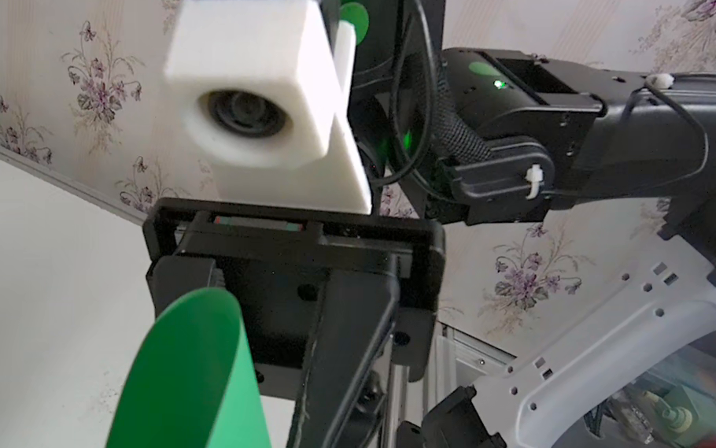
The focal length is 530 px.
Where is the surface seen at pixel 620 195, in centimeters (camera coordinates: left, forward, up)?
(-13.3, 30.8, 1.2)

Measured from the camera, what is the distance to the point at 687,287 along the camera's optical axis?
41.6cm

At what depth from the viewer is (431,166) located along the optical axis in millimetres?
257

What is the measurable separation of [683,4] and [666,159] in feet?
1.380

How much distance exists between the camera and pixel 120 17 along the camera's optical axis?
68.9cm

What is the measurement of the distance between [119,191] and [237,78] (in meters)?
0.793

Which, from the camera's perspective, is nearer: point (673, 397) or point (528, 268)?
point (528, 268)

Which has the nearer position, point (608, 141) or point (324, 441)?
point (324, 441)

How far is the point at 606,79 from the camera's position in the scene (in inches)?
12.34

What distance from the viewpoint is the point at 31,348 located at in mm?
480

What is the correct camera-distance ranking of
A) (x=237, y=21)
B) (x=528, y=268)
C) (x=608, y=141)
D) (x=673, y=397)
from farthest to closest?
1. (x=673, y=397)
2. (x=528, y=268)
3. (x=608, y=141)
4. (x=237, y=21)

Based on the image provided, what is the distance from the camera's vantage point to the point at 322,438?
12.8 cm

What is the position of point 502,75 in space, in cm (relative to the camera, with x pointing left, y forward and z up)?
(-6.9, 29.0, 6.9)

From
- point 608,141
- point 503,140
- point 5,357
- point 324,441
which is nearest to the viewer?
point 324,441

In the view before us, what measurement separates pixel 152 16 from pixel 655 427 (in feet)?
2.929

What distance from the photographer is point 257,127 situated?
0.368 ft

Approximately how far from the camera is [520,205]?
272 millimetres

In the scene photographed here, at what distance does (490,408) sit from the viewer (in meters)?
0.485

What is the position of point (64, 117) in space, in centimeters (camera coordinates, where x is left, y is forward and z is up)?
(45.3, 76.0, 15.4)

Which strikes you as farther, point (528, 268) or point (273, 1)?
point (528, 268)

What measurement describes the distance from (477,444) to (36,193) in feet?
1.999

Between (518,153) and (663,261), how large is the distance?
23.0 centimetres

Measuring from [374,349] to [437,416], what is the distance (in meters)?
0.397
